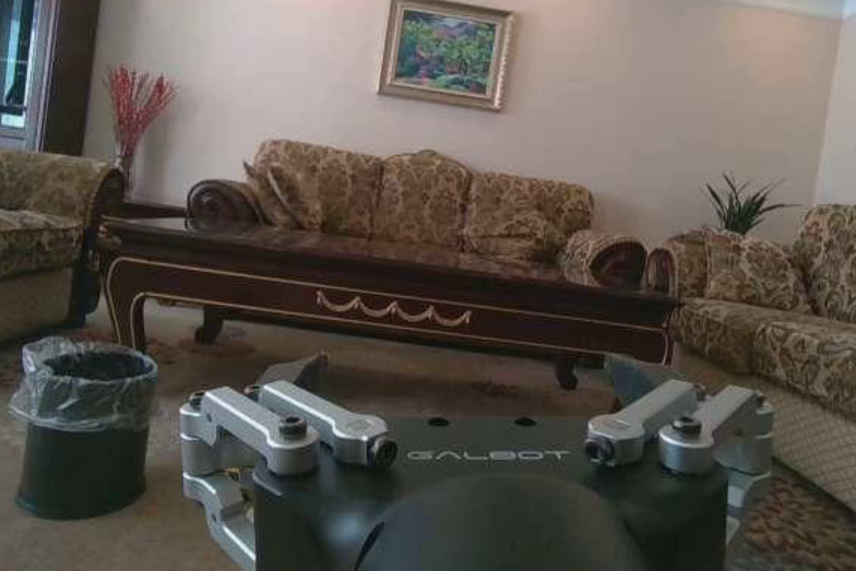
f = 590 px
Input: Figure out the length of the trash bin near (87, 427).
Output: 34.2 cm
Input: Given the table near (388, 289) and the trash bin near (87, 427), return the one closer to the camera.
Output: the trash bin
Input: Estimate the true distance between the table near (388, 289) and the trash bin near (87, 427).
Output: 83.2 cm
